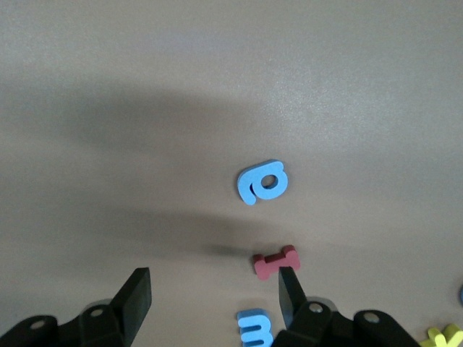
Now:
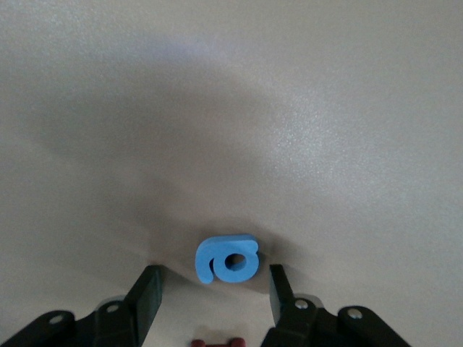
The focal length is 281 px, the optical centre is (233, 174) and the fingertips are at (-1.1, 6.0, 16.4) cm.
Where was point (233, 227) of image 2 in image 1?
[260, 157]
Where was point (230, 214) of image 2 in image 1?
[255, 147]
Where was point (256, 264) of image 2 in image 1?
[286, 179]
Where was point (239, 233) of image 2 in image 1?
[266, 159]
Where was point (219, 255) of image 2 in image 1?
[256, 180]
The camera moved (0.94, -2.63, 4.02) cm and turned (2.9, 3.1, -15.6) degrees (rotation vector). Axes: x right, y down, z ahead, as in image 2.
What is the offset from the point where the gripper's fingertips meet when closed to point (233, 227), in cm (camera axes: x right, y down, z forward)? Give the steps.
Match in image 1: (260, 157)
Lens distortion: small
With the camera's turn undone = (260, 157) rotated by (-2.9, -3.1, 15.6) degrees = (247, 177)
Parallax in y = 177 - 227 = -50 px
Pixels from centre = 177 - 174 = 3 px
Depth = (focal length · move down - pixels from centre · move ahead) / parallax = (281 · (-2.63) - 3 · 4.02) / (-50) = (-739.03 - 12.06) / (-50) = -751.09 / (-50) = 15.0 cm
Right of the camera = (x - centre x) · depth / focal length = (233 - 233) · 15.0 / 281 = 0.0 cm
Down from the camera = (y - centre y) · depth / focal length = (227 - 174) · 15.0 / 281 = 2.8 cm
From the fingertips = (right, down, depth) - fingertips = (0.0, 2.8, 15.0) - (-1.1, 6.0, 16.4) = (1.1, -3.2, -1.4) cm
Between the fingers? no
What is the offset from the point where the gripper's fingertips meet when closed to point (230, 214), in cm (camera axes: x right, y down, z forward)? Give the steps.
Match in image 1: (255, 147)
Lens distortion: small
With the camera's turn undone = (255, 147) rotated by (-2.9, -3.1, 15.6) degrees = (244, 166)
Parallax in y = 166 - 214 = -48 px
Pixels from centre = 166 - 174 = -8 px
Depth = (focal length · move down - pixels from centre · move ahead) / parallax = (281 · (-2.63) - (-8) · 4.02) / (-48) = (-739.03 - (-32.16)) / (-48) = -706.87 / (-48) = 14.7 cm
Right of the camera = (x - centre x) · depth / focal length = (230 - 233) · 14.7 / 281 = -0.2 cm
Down from the camera = (y - centre y) · depth / focal length = (214 - 174) · 14.7 / 281 = 2.1 cm
From the fingertips = (right, down, depth) - fingertips = (-0.2, 2.1, 14.7) - (-1.1, 6.0, 16.4) = (0.9, -3.9, -1.7) cm
Between the fingers? no
